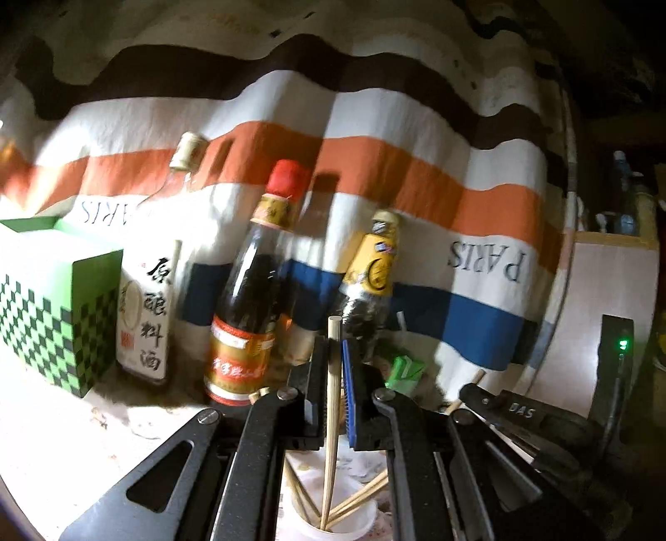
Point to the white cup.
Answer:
(358, 529)

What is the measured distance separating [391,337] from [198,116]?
14.05 inches

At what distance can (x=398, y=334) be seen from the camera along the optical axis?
0.307 m

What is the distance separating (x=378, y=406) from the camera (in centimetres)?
7.6

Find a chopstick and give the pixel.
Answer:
(332,416)

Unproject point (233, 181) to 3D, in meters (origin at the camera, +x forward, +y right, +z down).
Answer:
(0.208, -0.088, -0.087)

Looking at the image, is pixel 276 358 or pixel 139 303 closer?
pixel 139 303

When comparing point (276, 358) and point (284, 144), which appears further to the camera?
point (276, 358)

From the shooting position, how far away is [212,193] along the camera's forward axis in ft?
0.686

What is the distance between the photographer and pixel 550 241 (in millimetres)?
254

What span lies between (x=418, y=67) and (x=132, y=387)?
0.461 m

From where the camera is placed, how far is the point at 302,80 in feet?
0.684

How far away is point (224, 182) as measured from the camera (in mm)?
207

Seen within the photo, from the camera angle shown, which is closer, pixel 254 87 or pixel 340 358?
pixel 340 358

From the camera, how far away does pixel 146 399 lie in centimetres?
17.9

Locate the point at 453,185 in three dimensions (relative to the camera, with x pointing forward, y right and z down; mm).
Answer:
(276, 151, -114)

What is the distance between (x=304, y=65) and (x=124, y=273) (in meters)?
0.270

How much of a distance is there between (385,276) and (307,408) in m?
0.169

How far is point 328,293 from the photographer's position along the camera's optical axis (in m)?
0.247
